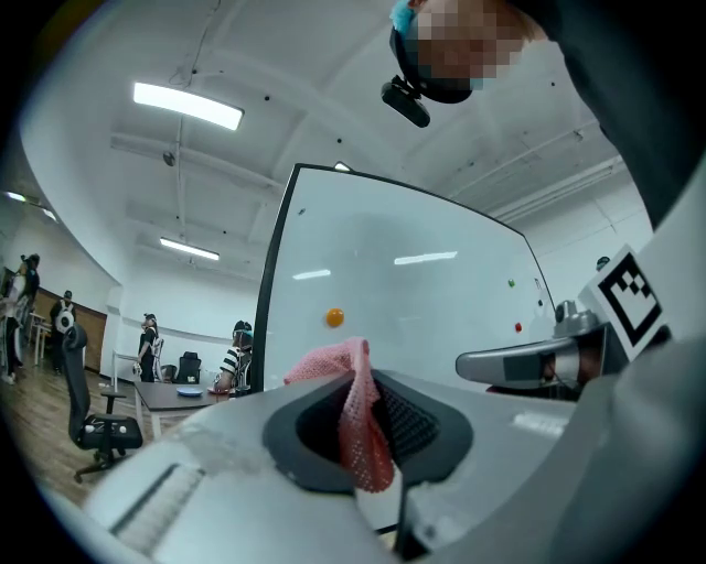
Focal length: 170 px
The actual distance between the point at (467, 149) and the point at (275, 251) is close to 288.0 cm.
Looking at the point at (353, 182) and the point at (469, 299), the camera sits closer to the point at (469, 299).
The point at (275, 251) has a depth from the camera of 28.6 cm.
